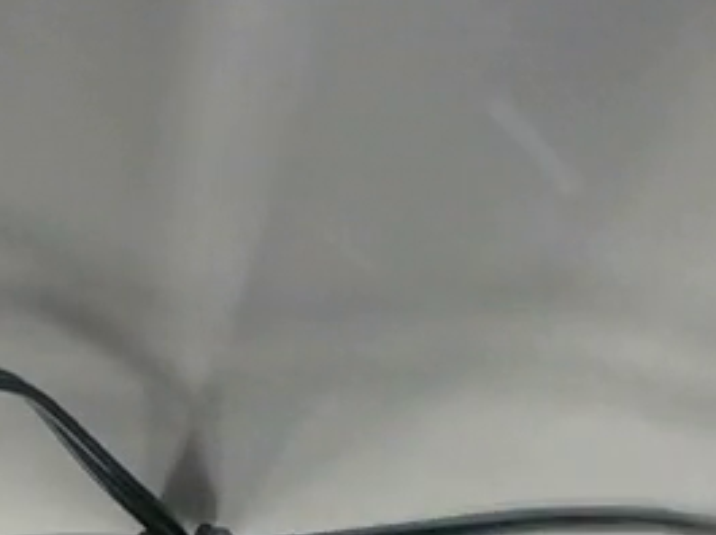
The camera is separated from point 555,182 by 114 mm.
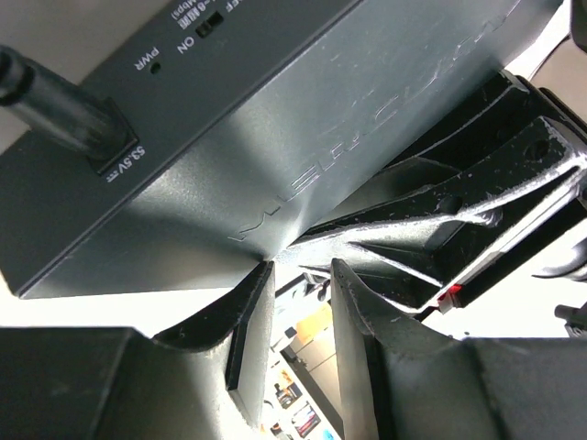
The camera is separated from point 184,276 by 104 mm.
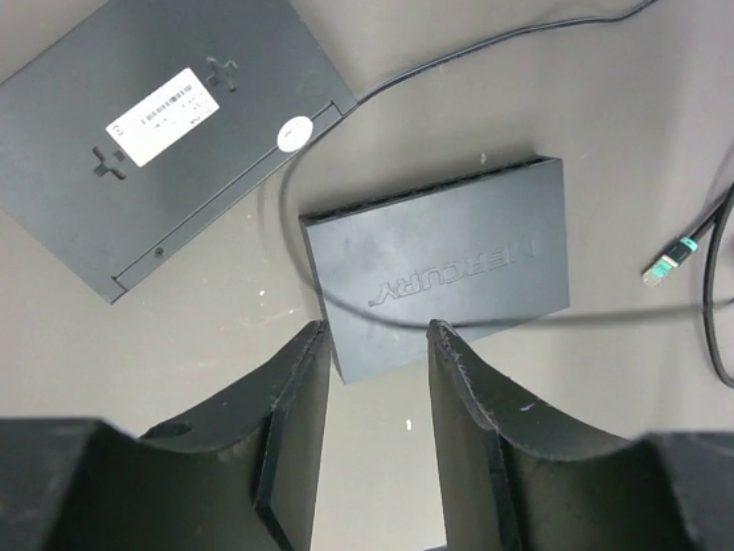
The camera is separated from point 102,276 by 248 mm.
